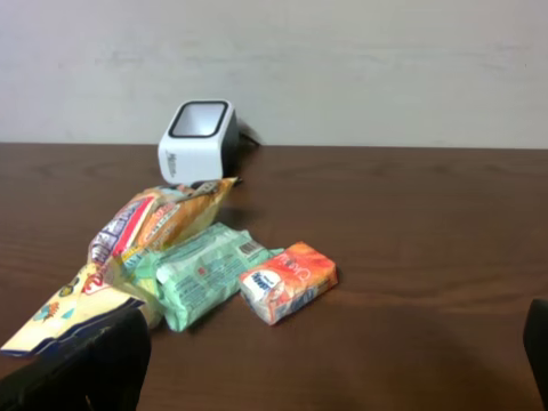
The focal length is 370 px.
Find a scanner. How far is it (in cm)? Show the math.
Pixel: (199, 139)
Edge pixels: (159, 142), (240, 142)
Size in the image = 240 - 159 = 81 px
Real size ≈ 11.5 cm
Distance from the camera = focal length × real size / size in the image = 370 × 11.5 / 81 = 52.5 cm
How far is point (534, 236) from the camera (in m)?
0.385
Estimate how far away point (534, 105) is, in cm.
55.5
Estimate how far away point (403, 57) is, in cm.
54.0
